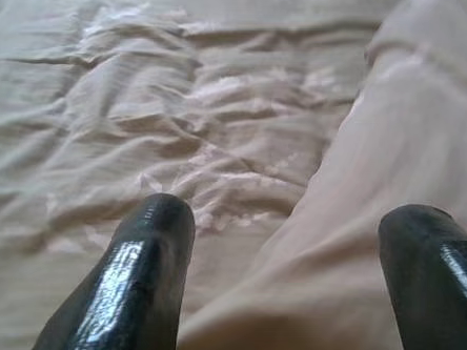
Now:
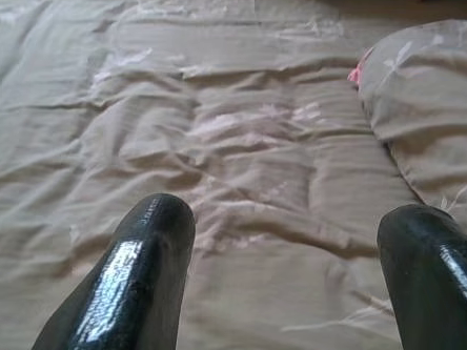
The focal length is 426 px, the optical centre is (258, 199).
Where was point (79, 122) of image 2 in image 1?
[64, 79]
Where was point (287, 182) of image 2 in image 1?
[297, 154]
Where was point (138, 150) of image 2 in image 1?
[130, 112]
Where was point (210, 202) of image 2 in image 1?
[210, 173]
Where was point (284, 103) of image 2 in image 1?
[295, 67]
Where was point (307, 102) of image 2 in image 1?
[321, 67]
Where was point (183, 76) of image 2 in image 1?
[184, 33]
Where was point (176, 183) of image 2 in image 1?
[171, 150]
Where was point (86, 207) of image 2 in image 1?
[67, 174]
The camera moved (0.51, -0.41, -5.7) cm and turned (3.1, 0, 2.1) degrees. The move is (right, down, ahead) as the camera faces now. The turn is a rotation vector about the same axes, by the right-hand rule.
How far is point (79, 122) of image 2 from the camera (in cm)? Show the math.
In image 1: (64, 79)
Lens distortion: small
Without the rotation = (64, 79) rotated by (-3.1, 0, -2.1) degrees = (63, 111)
Disparity in x = 63 - 79 = -16 px
Pixels from centre = 63 - 258 = -195 px
Depth = (focal length * move right - pixels from centre * move ahead) / disparity = (426 * 0.51 - (-195) * (-5.7)) / (-16) = (217.26 - 1111.5) / (-16) = -894.24 / (-16) = 55.9 cm
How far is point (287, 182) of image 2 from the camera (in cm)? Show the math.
In image 1: (297, 154)
Lens distortion: small
Without the rotation = (297, 154) rotated by (-3.1, 0, -2.1) degrees = (296, 176)
Disparity in x = 296 - 287 = 9 px, too small to triangulate
Estimated depth ~ 50.2 cm
